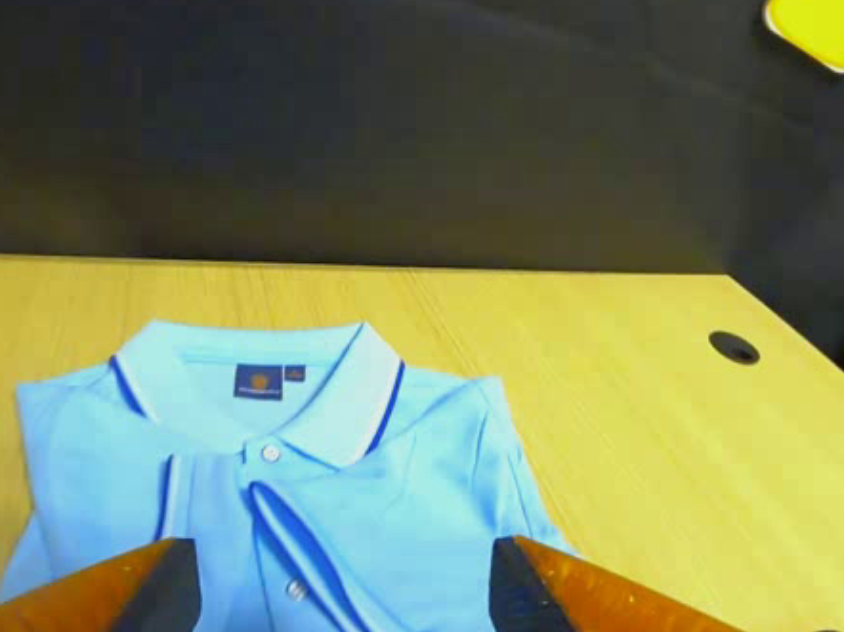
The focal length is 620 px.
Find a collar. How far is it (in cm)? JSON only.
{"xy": [333, 430], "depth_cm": 30.9}
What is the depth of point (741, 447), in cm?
33.7
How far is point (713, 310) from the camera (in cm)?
50.9
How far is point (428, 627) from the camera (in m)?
0.203
